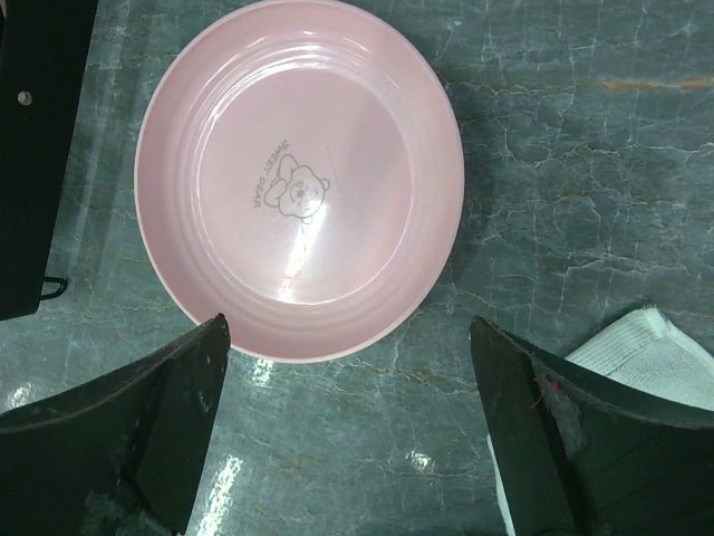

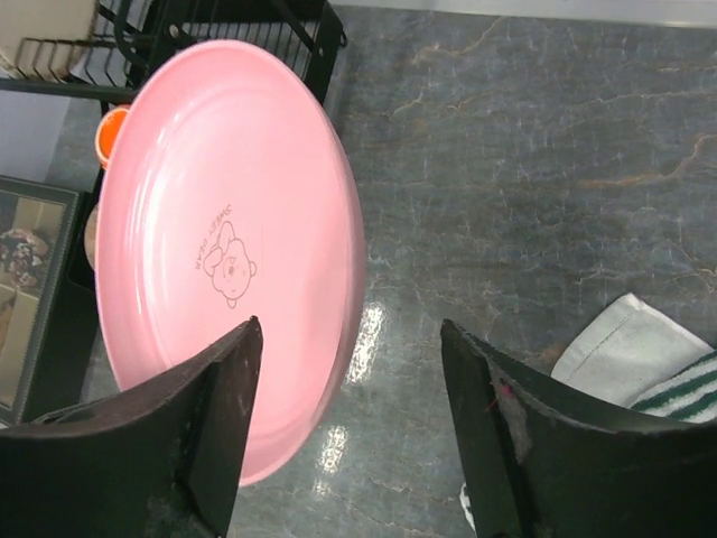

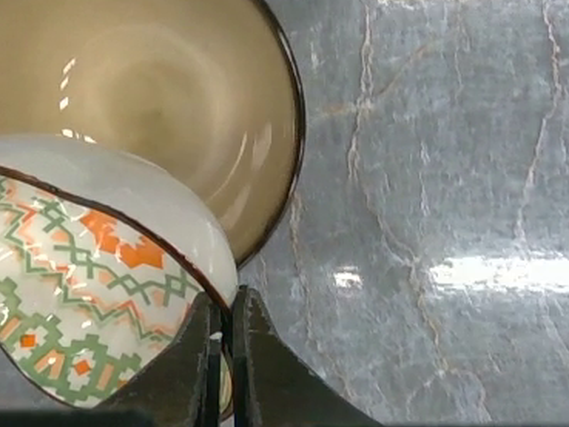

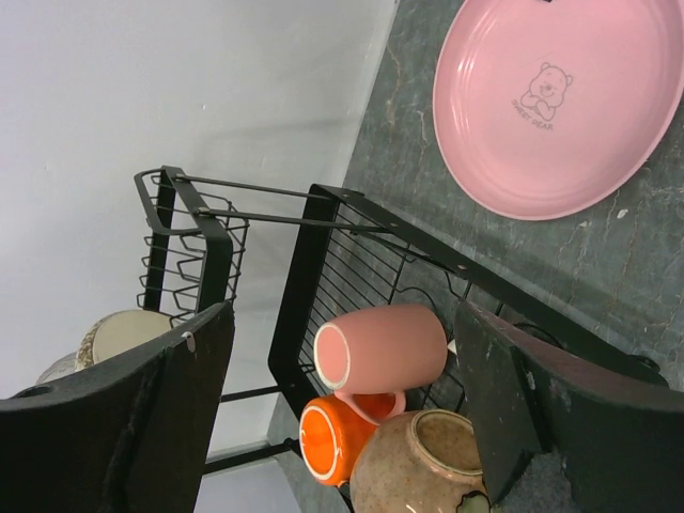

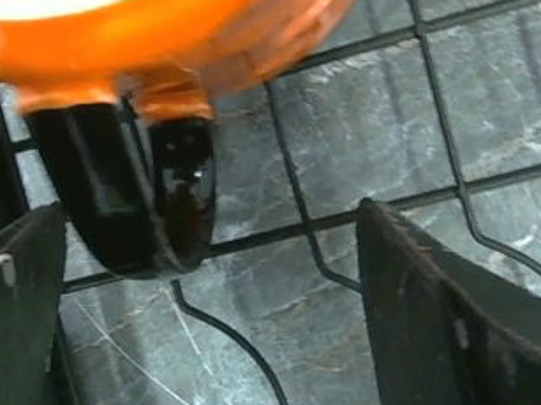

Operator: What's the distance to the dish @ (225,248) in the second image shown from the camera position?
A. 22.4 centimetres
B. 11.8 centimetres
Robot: A
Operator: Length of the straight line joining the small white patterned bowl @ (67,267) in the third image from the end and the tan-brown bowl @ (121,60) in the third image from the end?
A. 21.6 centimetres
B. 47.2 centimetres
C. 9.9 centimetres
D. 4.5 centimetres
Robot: C
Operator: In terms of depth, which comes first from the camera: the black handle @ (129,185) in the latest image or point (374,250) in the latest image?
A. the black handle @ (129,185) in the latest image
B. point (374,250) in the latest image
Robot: A
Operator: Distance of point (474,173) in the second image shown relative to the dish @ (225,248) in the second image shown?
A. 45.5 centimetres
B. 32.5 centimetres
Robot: B
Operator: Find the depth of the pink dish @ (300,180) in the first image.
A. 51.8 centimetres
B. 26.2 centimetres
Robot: B
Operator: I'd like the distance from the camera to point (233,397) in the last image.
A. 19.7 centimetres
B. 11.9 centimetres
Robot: A
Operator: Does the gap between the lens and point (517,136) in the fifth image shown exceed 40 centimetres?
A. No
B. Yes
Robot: A
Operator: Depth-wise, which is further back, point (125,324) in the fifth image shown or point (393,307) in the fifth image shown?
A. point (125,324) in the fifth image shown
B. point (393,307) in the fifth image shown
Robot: A
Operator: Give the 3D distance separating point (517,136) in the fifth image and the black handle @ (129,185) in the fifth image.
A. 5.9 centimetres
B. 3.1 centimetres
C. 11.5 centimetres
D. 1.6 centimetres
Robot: C
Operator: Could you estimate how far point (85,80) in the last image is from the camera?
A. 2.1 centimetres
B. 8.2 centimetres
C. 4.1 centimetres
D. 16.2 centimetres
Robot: B
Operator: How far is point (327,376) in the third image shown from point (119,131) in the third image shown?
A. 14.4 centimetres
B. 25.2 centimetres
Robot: A
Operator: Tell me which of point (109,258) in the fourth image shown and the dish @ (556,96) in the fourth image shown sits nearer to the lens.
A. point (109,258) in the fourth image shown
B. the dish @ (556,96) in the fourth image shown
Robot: B
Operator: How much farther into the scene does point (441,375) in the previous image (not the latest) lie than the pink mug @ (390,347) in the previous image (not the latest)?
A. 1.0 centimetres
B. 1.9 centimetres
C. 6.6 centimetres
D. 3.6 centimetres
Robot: C
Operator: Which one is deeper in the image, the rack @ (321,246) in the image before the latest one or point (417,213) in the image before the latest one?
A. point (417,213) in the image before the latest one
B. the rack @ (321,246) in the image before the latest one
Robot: B
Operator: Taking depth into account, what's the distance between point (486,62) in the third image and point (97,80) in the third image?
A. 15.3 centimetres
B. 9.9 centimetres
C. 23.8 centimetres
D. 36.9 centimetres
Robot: A
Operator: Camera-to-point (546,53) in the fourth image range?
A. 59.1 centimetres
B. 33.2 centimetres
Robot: B
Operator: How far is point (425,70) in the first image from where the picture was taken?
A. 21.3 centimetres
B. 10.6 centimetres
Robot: A
